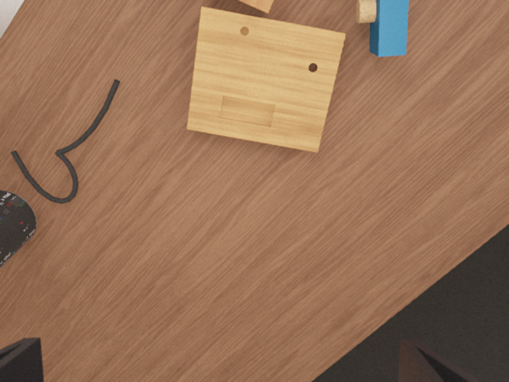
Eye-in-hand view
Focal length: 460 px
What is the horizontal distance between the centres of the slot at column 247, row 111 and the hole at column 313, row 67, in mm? 72
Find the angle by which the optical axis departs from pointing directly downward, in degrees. 23
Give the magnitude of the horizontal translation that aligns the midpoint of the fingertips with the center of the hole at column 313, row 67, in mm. 50
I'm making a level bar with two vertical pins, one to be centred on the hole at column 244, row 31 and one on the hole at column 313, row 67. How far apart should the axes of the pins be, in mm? 68
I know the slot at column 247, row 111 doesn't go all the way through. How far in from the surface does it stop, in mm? 4
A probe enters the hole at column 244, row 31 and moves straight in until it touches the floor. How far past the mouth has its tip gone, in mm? 6
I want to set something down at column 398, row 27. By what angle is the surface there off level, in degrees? 0
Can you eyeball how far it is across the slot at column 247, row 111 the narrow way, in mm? 21
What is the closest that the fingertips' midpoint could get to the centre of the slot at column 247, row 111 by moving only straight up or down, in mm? 28
